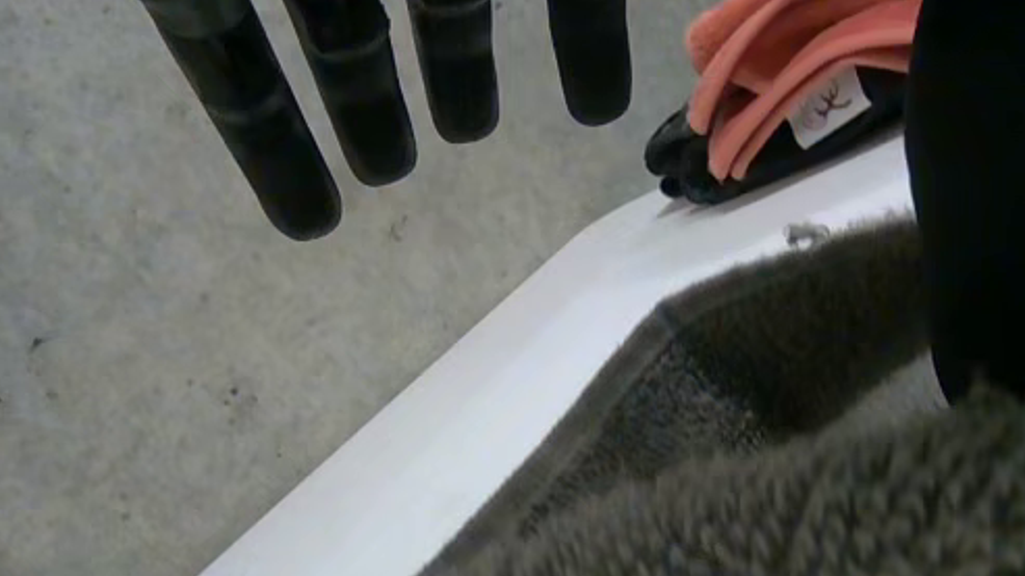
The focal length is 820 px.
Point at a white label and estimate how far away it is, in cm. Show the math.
Pixel: (836, 102)
Edges: (793, 131), (860, 86)
Span in the image = √((860 − 793)² + (131 − 86)²) = 81 px
Physical span ≈ 4.5 cm
Depth = focal length × physical span ÷ span in the image = 820 × 4.5 ÷ 81 = 45.6 cm
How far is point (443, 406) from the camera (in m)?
0.514
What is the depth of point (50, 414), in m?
0.473
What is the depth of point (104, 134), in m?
0.536
